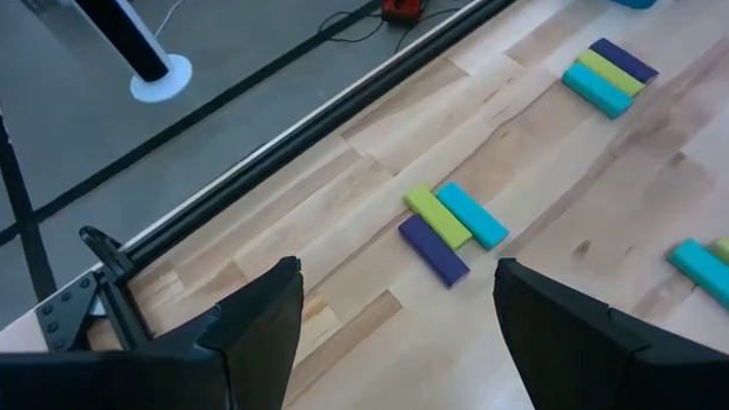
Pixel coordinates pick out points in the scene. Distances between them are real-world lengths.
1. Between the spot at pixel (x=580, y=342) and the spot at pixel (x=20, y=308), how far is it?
Around 184cm
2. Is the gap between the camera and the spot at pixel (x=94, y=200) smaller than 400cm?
Yes
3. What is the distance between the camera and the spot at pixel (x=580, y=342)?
Around 7cm
